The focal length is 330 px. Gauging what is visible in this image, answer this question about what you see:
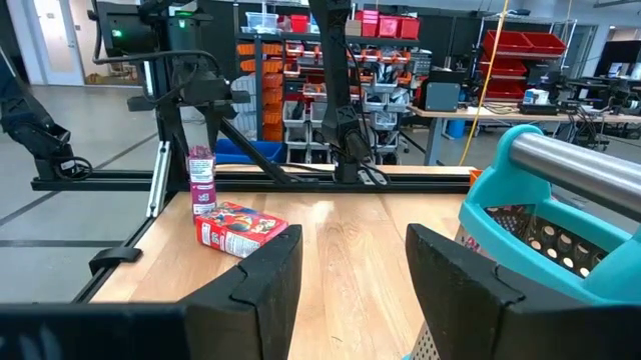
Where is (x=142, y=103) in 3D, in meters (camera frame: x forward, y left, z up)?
(0.470, 0.262, 0.115)

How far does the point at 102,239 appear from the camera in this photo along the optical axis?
77.28 inches

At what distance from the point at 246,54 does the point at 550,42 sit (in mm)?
4053

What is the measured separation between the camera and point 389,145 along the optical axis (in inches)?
94.35

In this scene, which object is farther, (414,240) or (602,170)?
(602,170)

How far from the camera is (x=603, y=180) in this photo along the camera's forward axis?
0.159 m

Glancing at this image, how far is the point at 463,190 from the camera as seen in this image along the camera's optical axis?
0.726 m

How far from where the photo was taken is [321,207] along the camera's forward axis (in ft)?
2.092

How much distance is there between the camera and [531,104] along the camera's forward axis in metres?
2.358

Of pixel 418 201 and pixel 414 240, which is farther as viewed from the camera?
pixel 418 201

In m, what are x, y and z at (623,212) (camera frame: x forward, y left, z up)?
(0.151, -0.142, -0.014)

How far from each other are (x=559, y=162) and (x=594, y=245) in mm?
74

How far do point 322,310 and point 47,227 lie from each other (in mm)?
2430

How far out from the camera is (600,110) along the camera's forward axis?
7.877 feet

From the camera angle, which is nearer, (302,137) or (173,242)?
(173,242)

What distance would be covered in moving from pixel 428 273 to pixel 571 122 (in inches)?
113.59

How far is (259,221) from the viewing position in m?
0.499
